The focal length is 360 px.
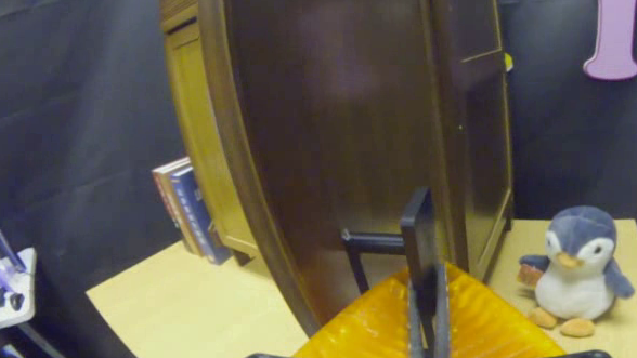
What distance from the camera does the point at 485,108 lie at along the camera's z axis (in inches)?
17.40

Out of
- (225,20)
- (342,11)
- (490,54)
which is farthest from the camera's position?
(490,54)

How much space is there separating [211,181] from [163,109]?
0.529 m

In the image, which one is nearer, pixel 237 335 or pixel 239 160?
pixel 239 160

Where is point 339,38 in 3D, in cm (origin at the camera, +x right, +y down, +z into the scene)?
(0.7, -7.9, 16.0)

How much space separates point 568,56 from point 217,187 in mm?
851

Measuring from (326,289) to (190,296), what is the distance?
0.716m

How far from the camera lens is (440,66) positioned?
0.302 m

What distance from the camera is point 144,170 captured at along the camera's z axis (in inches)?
39.83

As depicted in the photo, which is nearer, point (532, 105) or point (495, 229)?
point (495, 229)

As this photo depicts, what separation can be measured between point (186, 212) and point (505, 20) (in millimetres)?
929

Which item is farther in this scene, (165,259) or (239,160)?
(165,259)

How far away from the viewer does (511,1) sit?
61.2cm

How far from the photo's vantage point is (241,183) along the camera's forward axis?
0.125m

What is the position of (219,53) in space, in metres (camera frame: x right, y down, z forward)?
(-0.036, -0.045, 0.106)

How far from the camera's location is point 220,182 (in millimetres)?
662

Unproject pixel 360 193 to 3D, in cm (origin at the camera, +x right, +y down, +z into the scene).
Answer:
(2.2, 0.9, 18.3)

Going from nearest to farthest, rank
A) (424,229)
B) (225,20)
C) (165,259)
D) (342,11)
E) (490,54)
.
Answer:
1. (225,20)
2. (424,229)
3. (342,11)
4. (490,54)
5. (165,259)

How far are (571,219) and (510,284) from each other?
0.238 meters

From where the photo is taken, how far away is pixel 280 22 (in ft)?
0.405

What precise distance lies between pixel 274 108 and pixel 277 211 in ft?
0.144

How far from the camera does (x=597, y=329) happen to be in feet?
1.136

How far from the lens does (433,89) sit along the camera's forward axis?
12.00 inches
